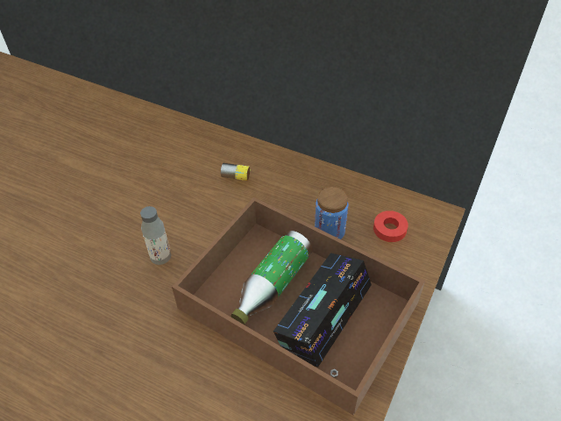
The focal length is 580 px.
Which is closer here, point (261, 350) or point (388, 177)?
point (261, 350)

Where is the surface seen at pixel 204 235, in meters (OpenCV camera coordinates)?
(-0.160, 0.053, 1.215)

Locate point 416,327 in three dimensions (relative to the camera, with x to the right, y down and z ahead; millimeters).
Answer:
(253, 217, 1069)

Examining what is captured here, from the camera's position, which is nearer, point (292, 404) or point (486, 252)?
point (292, 404)

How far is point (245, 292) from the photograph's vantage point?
1053 mm

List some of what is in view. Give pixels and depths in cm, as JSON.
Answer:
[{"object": "box", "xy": [323, 308], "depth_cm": 99.7}, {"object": "jar", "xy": [331, 211], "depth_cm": 112.3}, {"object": "bottle", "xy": [154, 236], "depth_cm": 109.7}]

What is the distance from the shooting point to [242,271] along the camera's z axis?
45.28 inches

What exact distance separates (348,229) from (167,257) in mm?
381

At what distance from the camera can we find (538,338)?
1.812 metres

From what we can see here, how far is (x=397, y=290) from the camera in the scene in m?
1.102

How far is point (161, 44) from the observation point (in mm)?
1726

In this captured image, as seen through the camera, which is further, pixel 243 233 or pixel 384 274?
pixel 243 233

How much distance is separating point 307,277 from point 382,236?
0.186m

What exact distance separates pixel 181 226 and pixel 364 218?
394 mm

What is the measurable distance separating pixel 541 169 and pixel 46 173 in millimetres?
1855

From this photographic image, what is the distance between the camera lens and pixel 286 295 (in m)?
1.113

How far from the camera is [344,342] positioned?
1046 mm

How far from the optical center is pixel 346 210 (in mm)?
1142
